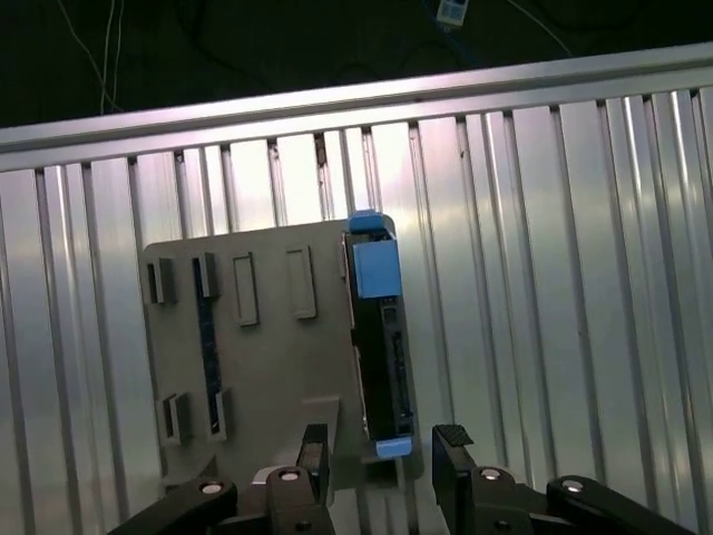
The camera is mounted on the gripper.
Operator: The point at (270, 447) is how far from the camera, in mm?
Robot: 359
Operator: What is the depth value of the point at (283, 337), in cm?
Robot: 35.8
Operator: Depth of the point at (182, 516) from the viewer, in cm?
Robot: 9.5
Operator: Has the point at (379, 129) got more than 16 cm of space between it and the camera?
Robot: yes
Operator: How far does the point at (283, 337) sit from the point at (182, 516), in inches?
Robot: 10.4
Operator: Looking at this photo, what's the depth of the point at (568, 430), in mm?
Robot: 364
